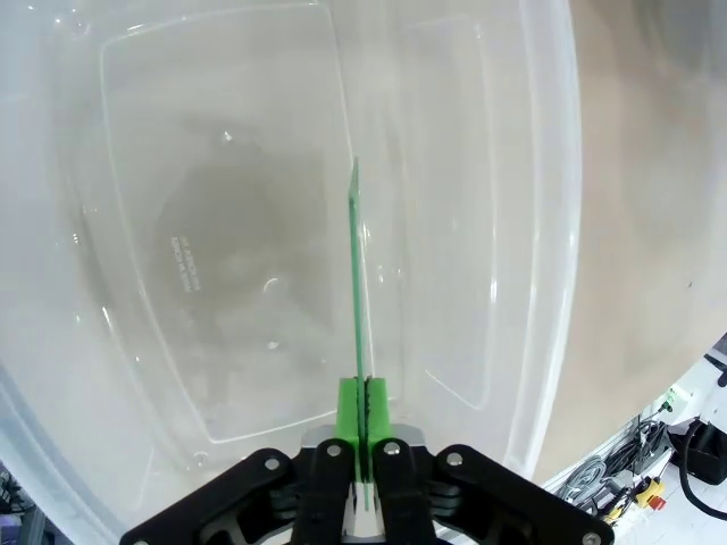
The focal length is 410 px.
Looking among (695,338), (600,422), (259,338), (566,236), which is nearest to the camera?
(566,236)

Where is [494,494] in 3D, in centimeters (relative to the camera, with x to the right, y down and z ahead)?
(3.1, 5.2, 8.6)

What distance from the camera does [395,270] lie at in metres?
0.233

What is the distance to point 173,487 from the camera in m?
0.233

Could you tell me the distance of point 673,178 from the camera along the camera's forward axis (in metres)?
0.308

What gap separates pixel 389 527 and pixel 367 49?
7.81 inches

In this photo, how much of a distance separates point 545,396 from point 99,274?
22.0 cm

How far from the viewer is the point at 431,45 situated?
0.193 m

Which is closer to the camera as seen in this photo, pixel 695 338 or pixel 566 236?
pixel 566 236

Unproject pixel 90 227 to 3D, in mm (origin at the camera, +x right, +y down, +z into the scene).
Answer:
(-132, -24, 166)

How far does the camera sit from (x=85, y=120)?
0.487ft

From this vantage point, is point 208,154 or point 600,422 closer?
point 208,154

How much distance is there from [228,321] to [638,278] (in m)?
0.360

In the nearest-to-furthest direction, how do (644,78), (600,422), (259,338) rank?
(259,338) < (644,78) < (600,422)

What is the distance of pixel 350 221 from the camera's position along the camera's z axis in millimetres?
212

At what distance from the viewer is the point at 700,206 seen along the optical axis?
0.346 m

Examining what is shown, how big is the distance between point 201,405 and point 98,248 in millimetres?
108

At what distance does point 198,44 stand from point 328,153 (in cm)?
8.4

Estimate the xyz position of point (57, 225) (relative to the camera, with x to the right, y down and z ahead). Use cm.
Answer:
(-14.9, -2.6, 15.9)

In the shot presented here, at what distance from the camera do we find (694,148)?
12.17 inches

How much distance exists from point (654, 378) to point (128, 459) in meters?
0.582

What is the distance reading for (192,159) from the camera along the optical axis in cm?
17.5
